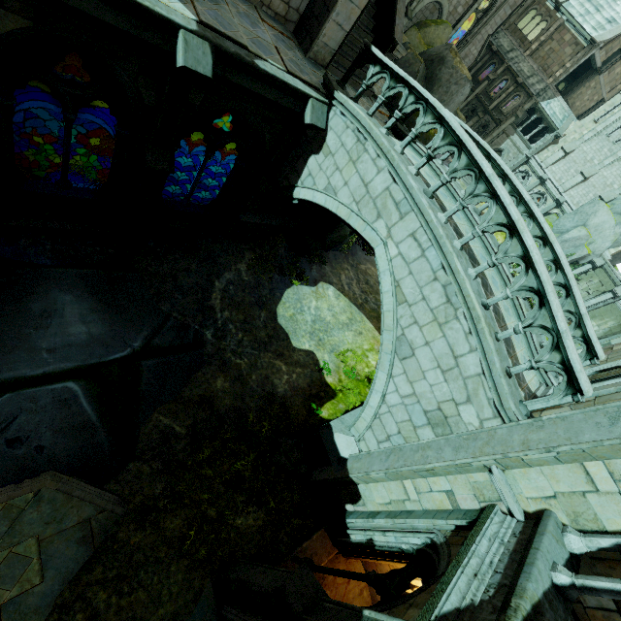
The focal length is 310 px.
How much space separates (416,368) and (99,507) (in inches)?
296

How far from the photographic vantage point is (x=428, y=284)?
267 inches

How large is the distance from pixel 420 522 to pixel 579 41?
45.7m

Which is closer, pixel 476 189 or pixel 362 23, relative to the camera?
pixel 476 189

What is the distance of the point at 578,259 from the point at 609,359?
106ft

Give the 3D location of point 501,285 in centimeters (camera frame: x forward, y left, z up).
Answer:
(847, -520, 67)

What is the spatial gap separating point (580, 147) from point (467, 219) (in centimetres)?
3695

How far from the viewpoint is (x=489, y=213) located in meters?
6.02

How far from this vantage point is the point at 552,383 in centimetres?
779

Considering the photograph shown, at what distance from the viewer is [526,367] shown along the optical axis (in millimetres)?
5754

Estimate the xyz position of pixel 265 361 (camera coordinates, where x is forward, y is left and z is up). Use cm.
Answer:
(1085, 158, -178)

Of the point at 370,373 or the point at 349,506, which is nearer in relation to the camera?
the point at 349,506

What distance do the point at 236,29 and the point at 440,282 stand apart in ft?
22.6

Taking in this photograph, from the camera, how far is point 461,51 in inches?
1186

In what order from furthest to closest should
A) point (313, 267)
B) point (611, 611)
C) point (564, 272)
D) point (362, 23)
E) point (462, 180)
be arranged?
point (462, 180) → point (313, 267) → point (362, 23) → point (564, 272) → point (611, 611)

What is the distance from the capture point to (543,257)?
26.1ft

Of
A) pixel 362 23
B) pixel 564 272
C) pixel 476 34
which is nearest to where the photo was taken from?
pixel 564 272

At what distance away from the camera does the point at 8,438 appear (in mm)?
6473

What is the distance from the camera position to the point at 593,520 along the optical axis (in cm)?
493

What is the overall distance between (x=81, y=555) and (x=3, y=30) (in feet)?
30.8

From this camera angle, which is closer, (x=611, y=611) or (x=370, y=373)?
(x=611, y=611)

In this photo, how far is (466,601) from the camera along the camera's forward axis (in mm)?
4223

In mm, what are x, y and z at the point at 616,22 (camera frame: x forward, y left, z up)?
(29312, -28900, 27160)
